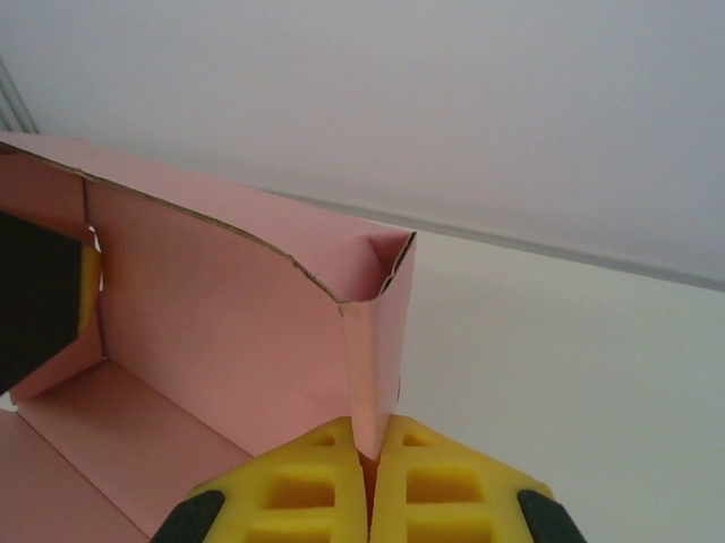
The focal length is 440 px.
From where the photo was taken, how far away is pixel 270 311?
0.471ft

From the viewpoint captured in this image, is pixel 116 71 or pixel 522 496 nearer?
pixel 522 496

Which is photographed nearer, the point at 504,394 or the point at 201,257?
the point at 201,257

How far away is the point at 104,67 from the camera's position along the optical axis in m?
0.602

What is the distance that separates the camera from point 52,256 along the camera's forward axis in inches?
6.15

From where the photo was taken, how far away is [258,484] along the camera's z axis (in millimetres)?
66

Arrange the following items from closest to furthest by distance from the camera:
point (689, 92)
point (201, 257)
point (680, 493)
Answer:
point (201, 257) → point (680, 493) → point (689, 92)

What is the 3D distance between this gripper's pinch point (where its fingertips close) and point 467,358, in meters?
0.347

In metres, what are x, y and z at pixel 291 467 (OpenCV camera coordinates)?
(-0.012, 0.032, 0.071)

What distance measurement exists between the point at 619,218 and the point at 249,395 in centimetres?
52.0

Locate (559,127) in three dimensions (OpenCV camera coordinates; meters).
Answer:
(0.211, -0.156, 0.477)

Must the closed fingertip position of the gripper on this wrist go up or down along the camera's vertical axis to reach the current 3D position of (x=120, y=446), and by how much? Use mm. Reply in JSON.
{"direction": "down", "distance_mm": 30}

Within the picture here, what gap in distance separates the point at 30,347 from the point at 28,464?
0.136 ft

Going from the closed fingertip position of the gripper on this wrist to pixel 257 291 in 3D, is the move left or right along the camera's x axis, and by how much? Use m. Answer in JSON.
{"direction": "left", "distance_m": 0.036}

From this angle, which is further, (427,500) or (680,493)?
(680,493)

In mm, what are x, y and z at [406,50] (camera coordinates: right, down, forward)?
(44, -236, 469)

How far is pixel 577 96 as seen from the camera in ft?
1.478

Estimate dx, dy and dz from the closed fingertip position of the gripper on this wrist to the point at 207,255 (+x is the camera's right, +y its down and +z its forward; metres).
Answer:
(-0.054, -0.041, 0.056)

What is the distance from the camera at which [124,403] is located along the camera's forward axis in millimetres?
179

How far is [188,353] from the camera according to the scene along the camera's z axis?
169 millimetres

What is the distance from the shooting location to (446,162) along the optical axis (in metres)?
0.547

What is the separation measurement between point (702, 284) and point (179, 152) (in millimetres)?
724

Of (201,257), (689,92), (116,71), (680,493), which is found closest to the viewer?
(201,257)

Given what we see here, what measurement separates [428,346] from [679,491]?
0.225 meters

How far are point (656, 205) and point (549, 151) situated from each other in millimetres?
140

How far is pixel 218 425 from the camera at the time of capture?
170mm

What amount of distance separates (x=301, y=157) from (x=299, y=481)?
573 millimetres
